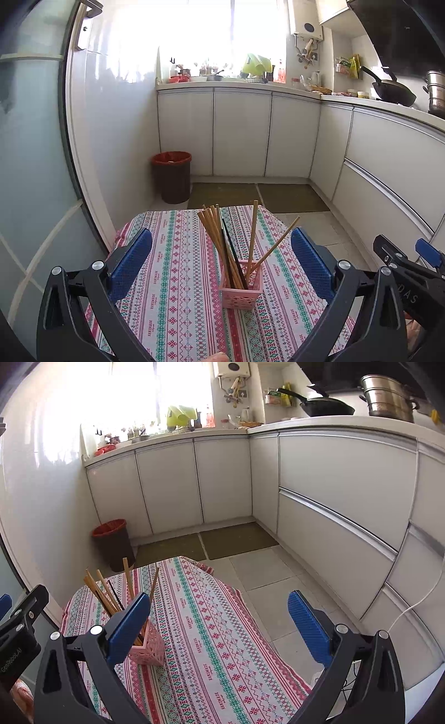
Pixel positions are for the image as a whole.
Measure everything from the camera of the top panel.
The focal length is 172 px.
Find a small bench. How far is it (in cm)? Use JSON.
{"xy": [172, 281], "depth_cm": 36.9}
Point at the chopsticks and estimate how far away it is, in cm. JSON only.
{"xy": [222, 245], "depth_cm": 29.6}
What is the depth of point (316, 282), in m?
0.069
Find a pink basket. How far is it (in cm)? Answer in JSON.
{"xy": [241, 293], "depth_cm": 26.3}
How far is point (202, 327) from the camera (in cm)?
26.4
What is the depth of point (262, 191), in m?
1.305
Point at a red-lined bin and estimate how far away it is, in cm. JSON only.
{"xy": [171, 176], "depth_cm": 105.1}
